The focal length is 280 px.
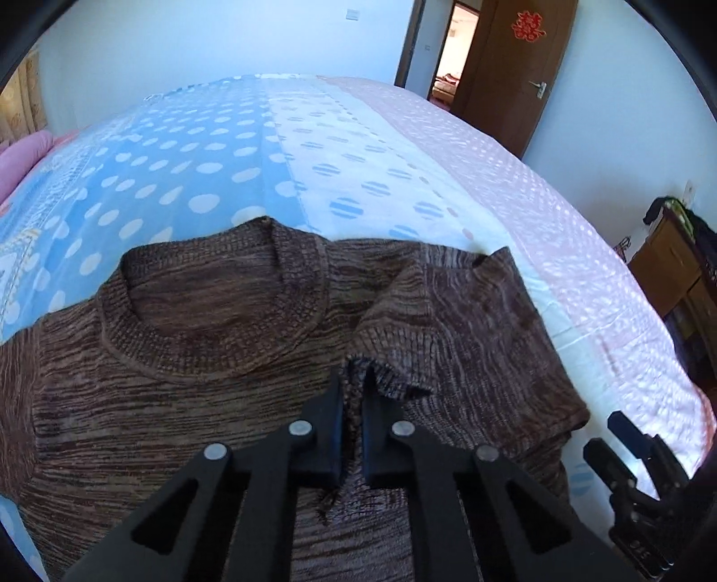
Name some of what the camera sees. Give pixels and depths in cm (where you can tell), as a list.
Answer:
- bed (359, 147): 33.6 cm
- brown knit sweater (201, 394): 12.7 cm
- wooden cabinet (673, 269)

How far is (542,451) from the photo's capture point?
12.4 cm

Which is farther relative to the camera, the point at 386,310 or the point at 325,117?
the point at 325,117

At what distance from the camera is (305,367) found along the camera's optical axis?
0.144 meters

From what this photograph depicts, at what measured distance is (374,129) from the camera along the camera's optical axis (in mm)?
402

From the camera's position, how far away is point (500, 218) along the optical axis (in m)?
0.292

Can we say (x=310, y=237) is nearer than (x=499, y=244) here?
Yes

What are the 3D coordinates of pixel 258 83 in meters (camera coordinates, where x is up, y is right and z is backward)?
(0.736, -0.305, -0.649)

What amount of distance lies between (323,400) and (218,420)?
6.9 cm

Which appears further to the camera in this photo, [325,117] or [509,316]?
[325,117]

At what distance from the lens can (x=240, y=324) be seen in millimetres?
154

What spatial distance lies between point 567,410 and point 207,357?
0.235 metres

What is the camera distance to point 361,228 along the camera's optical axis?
0.743 feet

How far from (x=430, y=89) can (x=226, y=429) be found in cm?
456.8

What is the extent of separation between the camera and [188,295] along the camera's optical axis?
0.530ft

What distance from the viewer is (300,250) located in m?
0.183

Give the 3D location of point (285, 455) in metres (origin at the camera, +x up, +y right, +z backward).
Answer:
(-0.040, -0.017, -0.063)

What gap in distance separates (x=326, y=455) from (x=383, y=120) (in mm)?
565
